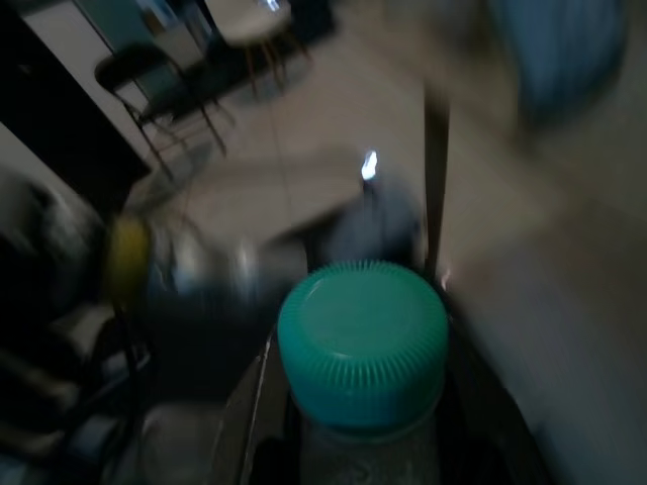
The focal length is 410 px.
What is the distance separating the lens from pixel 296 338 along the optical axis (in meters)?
0.069

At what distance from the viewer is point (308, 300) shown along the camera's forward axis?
0.246ft

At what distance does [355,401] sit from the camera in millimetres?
61

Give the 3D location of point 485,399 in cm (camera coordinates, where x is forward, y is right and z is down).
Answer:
(7.1, 2.8, 2.8)

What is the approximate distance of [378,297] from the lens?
72mm

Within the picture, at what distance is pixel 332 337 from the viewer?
0.065 metres

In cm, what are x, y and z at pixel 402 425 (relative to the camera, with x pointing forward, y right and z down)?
(6.9, 1.3, 3.2)

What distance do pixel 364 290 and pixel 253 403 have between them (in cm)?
2.8

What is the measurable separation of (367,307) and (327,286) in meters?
0.011

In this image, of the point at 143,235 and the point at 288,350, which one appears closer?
the point at 288,350

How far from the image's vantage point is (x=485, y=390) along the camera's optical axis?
0.072 meters

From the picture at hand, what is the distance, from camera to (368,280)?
77 mm

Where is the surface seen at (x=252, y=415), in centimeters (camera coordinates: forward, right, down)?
(7.2, -1.2, 3.1)

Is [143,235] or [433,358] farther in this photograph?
[143,235]

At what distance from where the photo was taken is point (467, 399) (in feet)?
0.230

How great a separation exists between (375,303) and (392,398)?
1.6cm

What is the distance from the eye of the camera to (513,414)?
0.070 metres

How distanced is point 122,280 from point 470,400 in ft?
0.853
